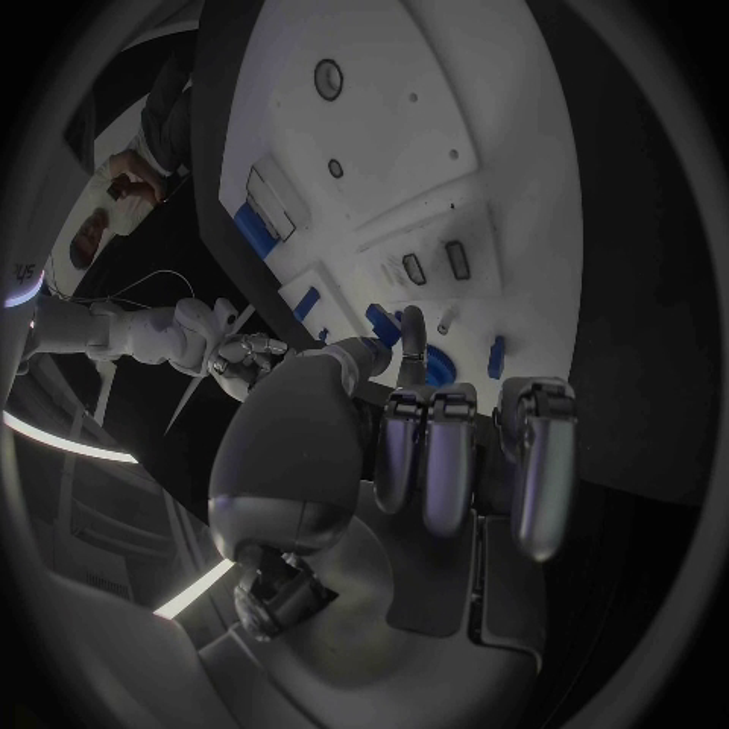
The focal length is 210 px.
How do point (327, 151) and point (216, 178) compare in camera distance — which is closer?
point (327, 151)

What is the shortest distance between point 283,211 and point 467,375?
0.753 feet

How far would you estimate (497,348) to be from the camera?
0.14 m

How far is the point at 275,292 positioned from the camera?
38.3cm

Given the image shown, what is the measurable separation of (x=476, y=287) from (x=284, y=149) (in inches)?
7.14

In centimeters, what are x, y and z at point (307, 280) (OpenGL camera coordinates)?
(-7.3, 8.5, -24.2)

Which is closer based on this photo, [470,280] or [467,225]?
[467,225]

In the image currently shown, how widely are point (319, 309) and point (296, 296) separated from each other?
4.6 centimetres

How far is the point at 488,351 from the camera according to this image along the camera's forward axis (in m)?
0.17

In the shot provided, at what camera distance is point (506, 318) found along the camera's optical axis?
0.436ft

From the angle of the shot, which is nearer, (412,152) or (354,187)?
(412,152)

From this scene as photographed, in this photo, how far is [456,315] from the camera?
163 mm

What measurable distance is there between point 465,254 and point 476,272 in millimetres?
12

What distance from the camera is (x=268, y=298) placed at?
1.432 feet

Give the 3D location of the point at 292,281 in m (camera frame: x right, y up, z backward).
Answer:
(-0.104, 0.094, -0.268)

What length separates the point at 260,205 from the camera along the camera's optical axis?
0.18m

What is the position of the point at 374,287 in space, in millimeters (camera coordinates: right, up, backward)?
(7, 59, -190)

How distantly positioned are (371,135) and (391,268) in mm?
83

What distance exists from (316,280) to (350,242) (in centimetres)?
6.9

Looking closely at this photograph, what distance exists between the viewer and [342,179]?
0.410 feet

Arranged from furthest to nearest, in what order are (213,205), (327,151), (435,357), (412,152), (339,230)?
1. (213,205)
2. (435,357)
3. (339,230)
4. (327,151)
5. (412,152)

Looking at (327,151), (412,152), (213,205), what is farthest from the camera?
(213,205)

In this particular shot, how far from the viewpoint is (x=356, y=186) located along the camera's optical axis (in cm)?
12.3
